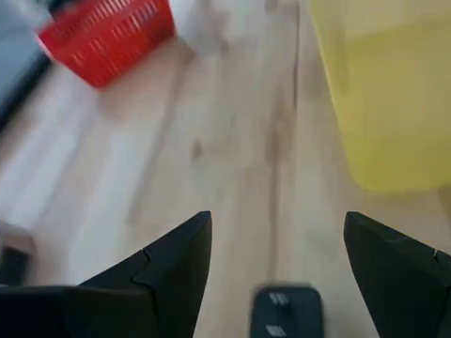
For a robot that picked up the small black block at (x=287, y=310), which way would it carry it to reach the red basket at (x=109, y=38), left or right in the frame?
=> left
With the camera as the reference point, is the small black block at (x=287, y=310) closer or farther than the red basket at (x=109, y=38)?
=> closer
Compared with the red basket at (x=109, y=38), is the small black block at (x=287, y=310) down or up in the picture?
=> down
